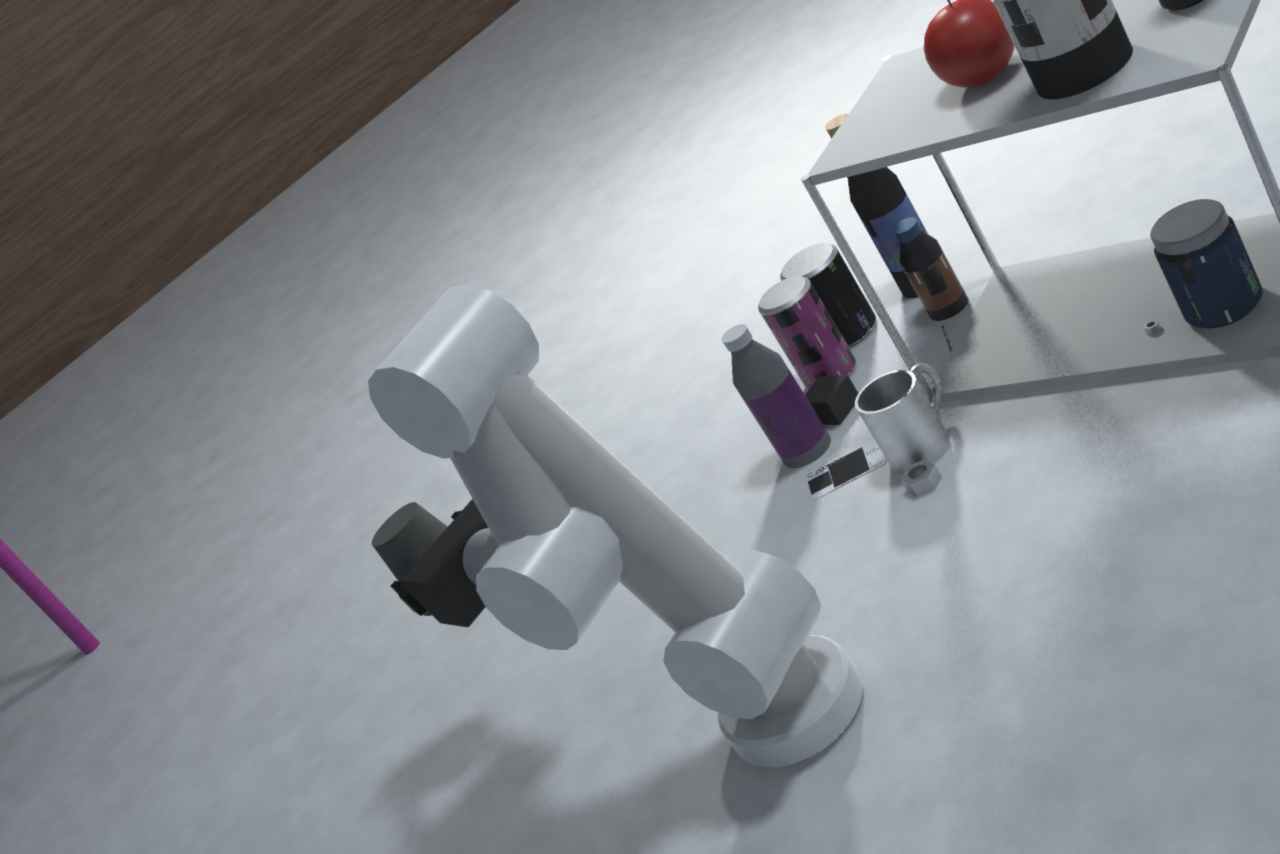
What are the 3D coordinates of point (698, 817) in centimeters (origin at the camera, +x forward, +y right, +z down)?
(136.1, 5.0, 33.4)

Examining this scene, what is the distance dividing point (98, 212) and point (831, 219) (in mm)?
2724

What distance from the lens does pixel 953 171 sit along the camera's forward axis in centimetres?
207.8

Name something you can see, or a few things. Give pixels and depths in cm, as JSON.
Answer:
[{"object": "jar", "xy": [1205, 264], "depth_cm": 144.8}]

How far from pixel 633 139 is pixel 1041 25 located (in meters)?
1.594

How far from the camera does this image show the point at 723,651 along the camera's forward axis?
1.285m

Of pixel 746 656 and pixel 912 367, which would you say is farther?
pixel 912 367

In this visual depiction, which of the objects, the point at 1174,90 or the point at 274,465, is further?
the point at 274,465

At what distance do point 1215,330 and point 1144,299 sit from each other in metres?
0.114

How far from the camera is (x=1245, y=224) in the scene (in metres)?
1.601

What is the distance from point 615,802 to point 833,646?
9.71 inches

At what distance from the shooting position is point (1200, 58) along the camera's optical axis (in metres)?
1.298

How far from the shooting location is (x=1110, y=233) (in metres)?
1.748

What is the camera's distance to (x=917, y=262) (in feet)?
5.758

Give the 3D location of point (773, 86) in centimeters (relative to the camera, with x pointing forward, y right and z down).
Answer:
(270.5, 22.7, -57.9)

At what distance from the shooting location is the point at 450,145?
3.533m

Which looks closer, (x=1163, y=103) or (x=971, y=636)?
(x=971, y=636)

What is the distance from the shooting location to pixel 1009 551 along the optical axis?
1417 millimetres
